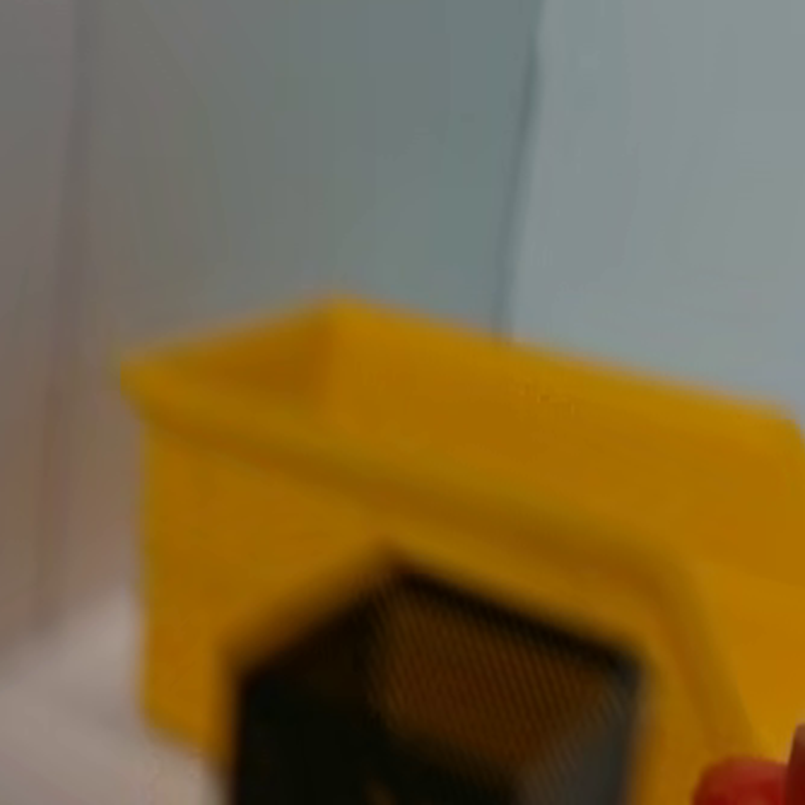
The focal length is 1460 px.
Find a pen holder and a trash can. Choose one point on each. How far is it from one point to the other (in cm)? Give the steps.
Pen holder: pixel (432, 695), depth ~ 36.6 cm
Trash can: pixel (478, 538), depth ~ 41.1 cm
Gap across the image ~ 3.2 cm
Depth gap = 41.1 - 36.6 = 4.5 cm
Total distance = sqrt(gap across the image**2 + depth gap**2) = sqrt(3.2**2 + 4.5**2) = 5.5 cm
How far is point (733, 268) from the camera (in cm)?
82.8
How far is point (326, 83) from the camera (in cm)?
63.7
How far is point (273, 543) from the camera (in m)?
0.443
